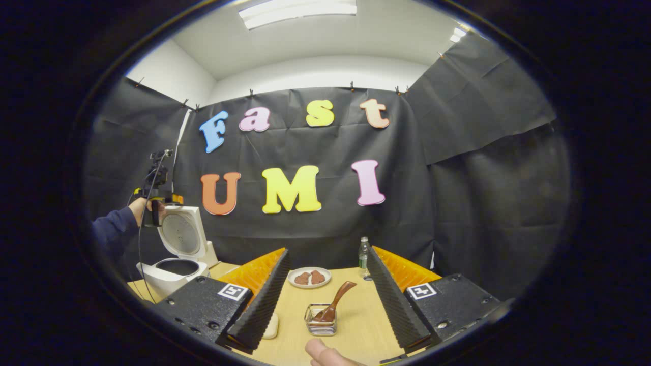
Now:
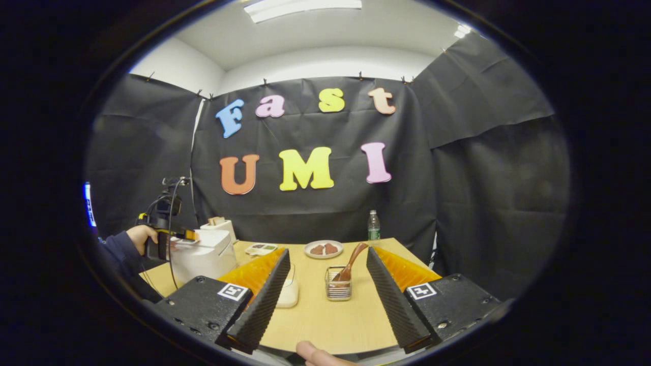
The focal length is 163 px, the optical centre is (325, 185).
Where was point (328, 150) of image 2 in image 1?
[316, 169]
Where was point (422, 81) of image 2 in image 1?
[417, 90]
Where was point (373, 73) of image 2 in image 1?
[365, 84]
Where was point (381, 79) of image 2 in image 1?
[373, 89]
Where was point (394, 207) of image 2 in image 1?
[389, 229]
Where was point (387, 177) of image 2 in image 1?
[381, 198]
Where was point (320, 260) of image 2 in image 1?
[305, 290]
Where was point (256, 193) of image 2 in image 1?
[238, 215]
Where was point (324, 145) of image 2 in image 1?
[311, 163]
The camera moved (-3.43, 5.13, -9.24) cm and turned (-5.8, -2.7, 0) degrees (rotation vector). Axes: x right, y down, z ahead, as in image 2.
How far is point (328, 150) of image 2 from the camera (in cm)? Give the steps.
In image 1: (316, 169)
Lens distortion: small
With the camera's turn undone = (316, 169) rotated by (5.8, 2.7, 0) degrees = (324, 152)
Disparity in x = 324 − 328 = -4 px, too small to triangulate
Estimated depth ≈ 104.8 cm
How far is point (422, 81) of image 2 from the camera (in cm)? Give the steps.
In image 1: (417, 90)
Lens distortion: too large to triangulate
Estimated depth ≈ 82.9 cm
